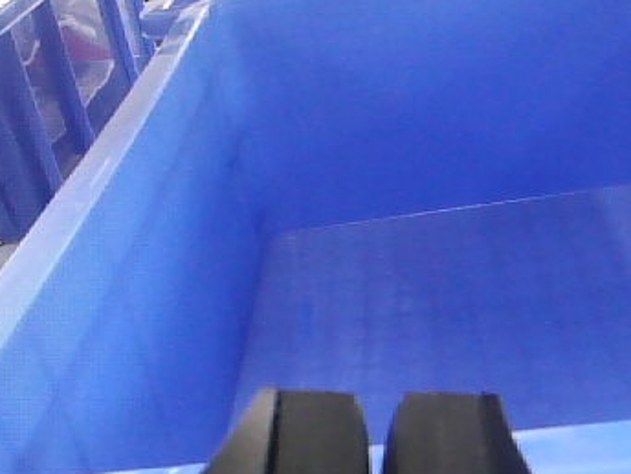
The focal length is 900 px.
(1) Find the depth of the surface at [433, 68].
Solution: 54.9 centimetres
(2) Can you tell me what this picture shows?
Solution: It looks down into a smooth-walled blue plastic container with nothing visible inside, with two dark gripper fingers at the bottom edge and part of a slatted blue container at the upper left.
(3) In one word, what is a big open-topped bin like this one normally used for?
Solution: Storage
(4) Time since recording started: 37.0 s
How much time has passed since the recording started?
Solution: 37.0 seconds have passed since the recording started.
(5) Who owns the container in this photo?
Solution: Can't tell from the photo.
